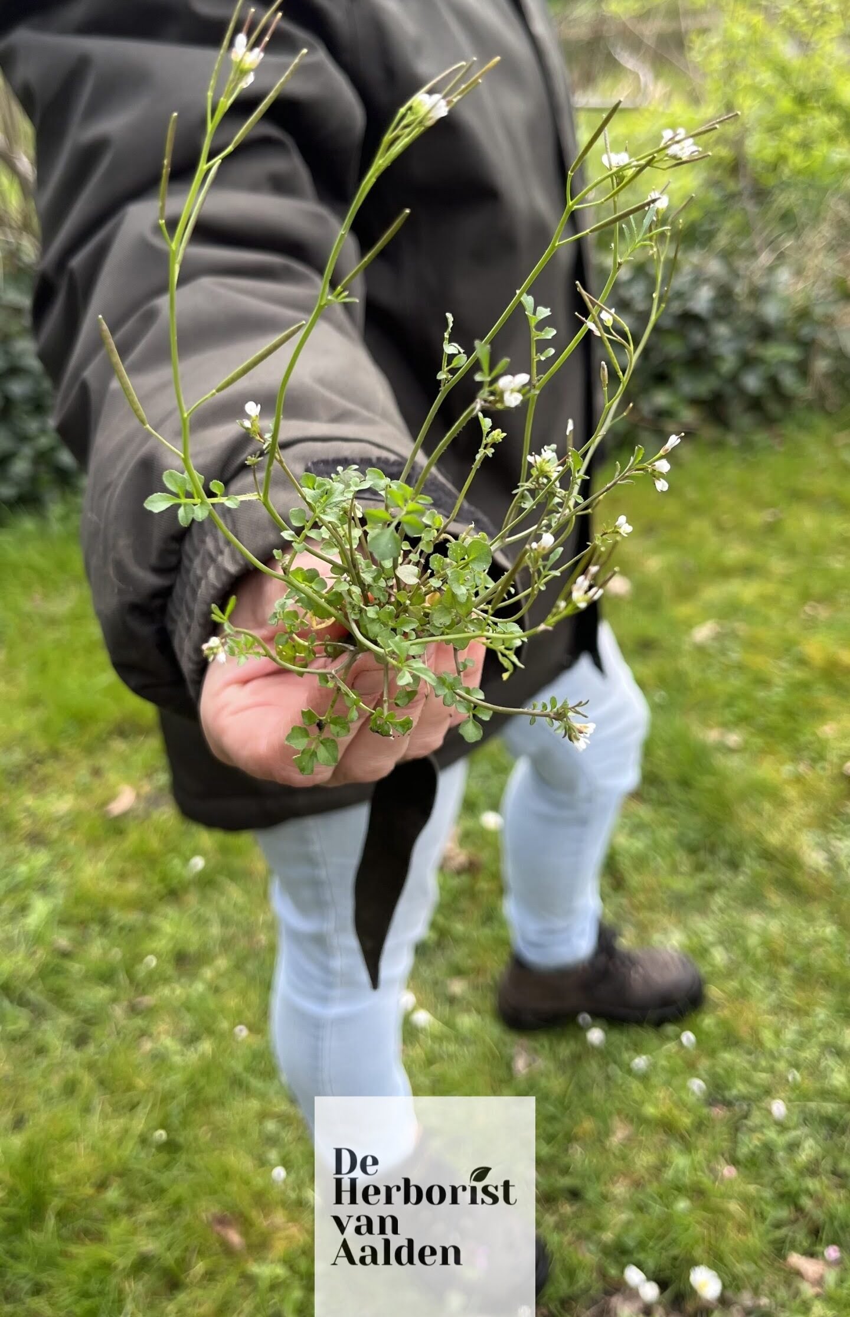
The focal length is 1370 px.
What is the distance between the camera and the brown leather shoe seen at column 601, row 988 (m)?
Answer:
1.79 meters
Depth check: is the shoe sole seen at column 609, row 1016 in front of the spot at column 108, row 65 from the camera's point of view? True or false?
Answer:
false
Depth-wise, which is further back, the spot at column 728, row 858 or the spot at column 140, row 296?
Answer:
the spot at column 728, row 858
What's the distance between the brown leather shoe seen at column 601, row 988 and the shoe sole seen at column 609, row 1016 (m)?
Answer:
0.05 meters
What's the z-distance of the spot at column 245, row 928 from the camera (m)?
Answer:
2.01 meters
